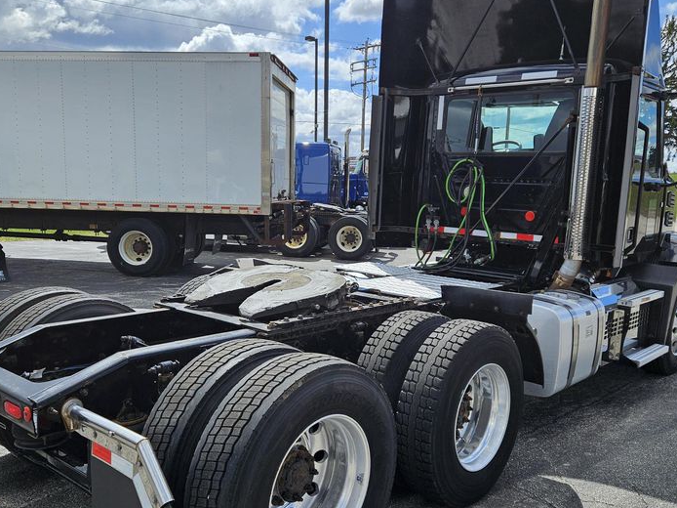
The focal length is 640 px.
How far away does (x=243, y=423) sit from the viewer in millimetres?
2276

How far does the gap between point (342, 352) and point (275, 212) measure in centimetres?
904

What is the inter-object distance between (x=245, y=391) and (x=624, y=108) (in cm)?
385

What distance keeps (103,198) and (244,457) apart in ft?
34.7

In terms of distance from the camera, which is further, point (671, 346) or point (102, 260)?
point (102, 260)

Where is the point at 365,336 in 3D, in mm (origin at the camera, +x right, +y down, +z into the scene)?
(166, 515, 3974)

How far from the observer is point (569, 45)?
5.35 m

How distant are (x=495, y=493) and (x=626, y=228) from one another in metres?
2.62

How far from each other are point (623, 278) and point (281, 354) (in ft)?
13.2

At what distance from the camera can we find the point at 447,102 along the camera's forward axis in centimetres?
576

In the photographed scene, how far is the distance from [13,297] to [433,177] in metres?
3.62

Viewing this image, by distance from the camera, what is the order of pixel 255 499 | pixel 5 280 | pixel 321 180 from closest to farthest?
pixel 255 499 → pixel 5 280 → pixel 321 180

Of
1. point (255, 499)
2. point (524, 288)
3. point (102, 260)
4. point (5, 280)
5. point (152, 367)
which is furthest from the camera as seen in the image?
point (102, 260)

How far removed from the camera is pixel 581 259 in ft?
15.9

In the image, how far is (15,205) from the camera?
1192 centimetres

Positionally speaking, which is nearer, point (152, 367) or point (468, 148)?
point (152, 367)

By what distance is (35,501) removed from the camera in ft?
10.8

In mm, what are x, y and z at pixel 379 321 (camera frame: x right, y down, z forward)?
(262, 432, 4050)

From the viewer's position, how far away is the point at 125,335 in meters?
3.56

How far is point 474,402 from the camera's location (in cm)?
366

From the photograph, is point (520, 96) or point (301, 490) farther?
point (520, 96)

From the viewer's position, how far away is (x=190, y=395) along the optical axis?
8.04 ft

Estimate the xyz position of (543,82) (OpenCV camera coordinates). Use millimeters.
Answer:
(1635, -1361, 5169)
